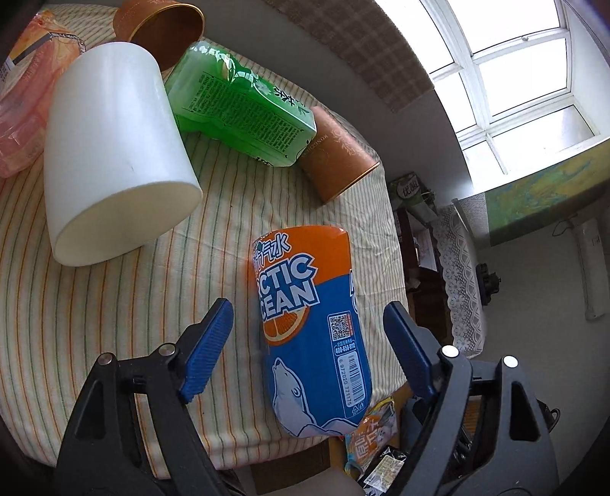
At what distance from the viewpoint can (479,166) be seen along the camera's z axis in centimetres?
143.5

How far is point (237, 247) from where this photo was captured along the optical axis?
0.512 ft

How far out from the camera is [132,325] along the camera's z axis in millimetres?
92

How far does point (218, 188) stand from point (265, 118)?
60mm

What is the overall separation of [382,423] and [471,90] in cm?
182.5

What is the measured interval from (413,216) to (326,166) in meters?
0.638

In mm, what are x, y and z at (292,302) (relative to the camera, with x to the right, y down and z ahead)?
(-7, 31, 118)

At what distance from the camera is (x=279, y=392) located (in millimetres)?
109

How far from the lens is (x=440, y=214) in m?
0.969

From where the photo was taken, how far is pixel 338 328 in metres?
0.114

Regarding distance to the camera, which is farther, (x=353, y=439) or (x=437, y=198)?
(x=437, y=198)

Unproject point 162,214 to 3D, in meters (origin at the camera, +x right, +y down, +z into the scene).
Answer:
(-0.061, -0.012, 0.087)

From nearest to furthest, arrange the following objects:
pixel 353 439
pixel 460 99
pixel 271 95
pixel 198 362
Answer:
pixel 198 362 → pixel 271 95 → pixel 353 439 → pixel 460 99

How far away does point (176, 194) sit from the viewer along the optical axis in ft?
0.251

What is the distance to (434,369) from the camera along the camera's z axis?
6.3cm

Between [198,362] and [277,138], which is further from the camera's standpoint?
[277,138]

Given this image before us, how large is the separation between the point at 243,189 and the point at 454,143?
26.26 inches

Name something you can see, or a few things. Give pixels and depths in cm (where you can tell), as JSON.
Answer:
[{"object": "green bottle", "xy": [239, 107], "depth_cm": 12.9}, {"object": "pink package", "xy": [23, 99]}, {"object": "Arctic Ocean bottle", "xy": [313, 336], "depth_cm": 11.1}, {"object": "white cup", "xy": [114, 152], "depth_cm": 4.9}]
